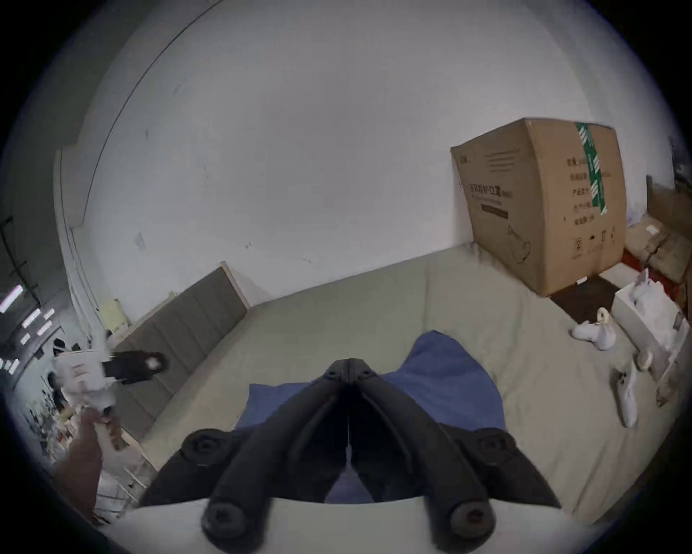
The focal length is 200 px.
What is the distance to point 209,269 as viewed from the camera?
4.384ft

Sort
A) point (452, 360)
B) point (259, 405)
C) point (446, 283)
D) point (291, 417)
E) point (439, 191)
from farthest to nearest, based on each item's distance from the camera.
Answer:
point (439, 191) > point (446, 283) > point (259, 405) > point (452, 360) > point (291, 417)

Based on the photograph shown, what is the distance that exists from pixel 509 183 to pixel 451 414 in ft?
2.104

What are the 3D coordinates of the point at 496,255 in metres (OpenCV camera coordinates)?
(0.638, -0.091, 0.712)

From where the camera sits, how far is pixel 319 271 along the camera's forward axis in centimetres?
119.2

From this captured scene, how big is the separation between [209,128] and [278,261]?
3.352 feet

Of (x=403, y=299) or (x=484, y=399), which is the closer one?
(x=484, y=399)

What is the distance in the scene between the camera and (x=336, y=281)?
1.171m

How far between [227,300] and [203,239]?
1.641 ft

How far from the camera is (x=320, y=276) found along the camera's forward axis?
1206 mm

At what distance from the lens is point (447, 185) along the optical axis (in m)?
0.875

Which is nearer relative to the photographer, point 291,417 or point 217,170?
point 291,417

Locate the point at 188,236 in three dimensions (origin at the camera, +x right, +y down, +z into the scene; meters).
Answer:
(-1.206, -0.313, 1.245)

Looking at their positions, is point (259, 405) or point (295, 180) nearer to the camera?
point (259, 405)

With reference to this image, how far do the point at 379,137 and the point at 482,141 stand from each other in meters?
0.501

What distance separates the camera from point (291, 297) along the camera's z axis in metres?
1.217

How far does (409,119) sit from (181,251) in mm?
1823

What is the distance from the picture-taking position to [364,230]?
3.445 ft

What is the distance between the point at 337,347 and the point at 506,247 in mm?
710

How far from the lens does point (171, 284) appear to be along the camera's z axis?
1.511 m

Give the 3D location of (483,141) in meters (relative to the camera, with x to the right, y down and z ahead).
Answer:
(0.467, -0.460, 0.491)

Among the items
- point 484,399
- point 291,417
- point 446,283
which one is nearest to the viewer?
point 291,417

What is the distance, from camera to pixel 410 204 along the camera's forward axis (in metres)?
0.954
